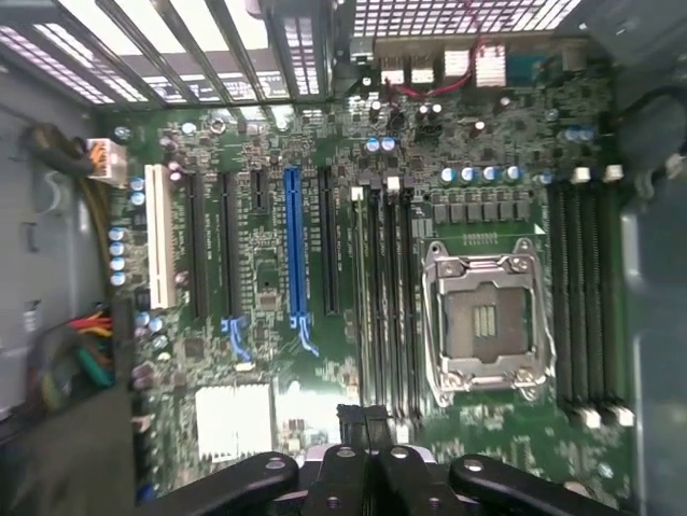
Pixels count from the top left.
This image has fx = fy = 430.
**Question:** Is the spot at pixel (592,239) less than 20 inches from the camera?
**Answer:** yep

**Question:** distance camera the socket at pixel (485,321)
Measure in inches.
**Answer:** Close to 10.4 inches.

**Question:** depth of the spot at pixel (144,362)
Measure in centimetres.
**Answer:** About 26.2 centimetres from the camera.

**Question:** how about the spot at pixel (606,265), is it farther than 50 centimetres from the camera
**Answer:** nope

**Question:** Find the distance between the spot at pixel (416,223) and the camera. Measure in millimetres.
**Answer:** The camera is 266 millimetres from the spot at pixel (416,223).

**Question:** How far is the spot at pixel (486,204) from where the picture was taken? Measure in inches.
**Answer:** Estimated at 10.3 inches.

